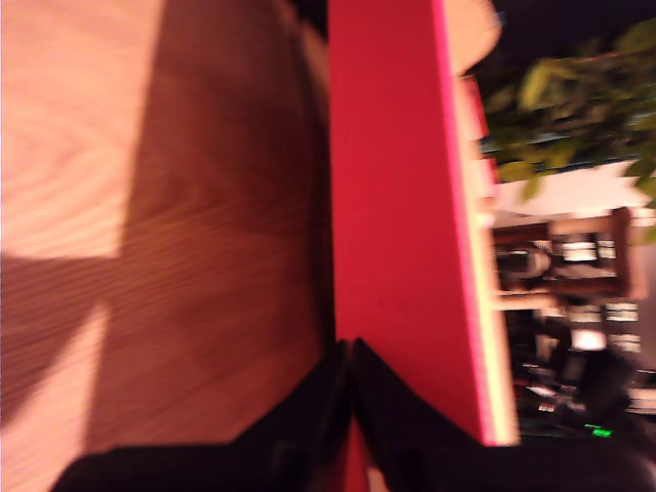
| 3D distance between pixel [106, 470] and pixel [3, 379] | 12.9 cm |
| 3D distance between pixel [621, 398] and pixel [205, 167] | 52.3 cm |
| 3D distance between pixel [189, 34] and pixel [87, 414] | 19.6 cm |
